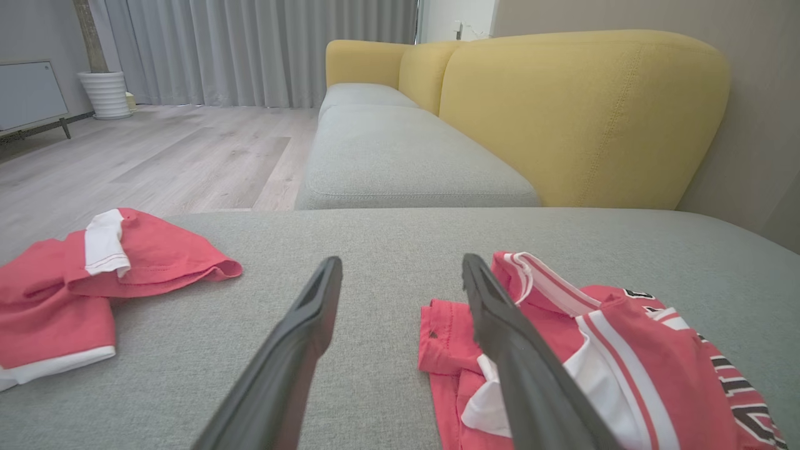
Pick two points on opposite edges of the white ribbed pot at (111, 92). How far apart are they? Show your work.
True size: about 28.5 cm
Endpoints: (89, 97), (125, 89)
Size in pixels = sqrt((125 - 89)^2 + (97 - 89)^2) = 37 px
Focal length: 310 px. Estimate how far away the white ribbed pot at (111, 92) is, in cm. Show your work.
Distance from the camera = focal length * true size / size in pixels = 310 * 28.5 / 37 = 238.8 cm
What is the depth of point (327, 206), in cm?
62.0
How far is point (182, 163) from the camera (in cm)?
168.3
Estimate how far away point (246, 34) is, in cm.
304.6
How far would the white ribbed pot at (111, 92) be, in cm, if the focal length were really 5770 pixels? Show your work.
Distance from the camera = focal length * true size / size in pixels = 5770 * 28.5 / 37 = 4444.5 cm
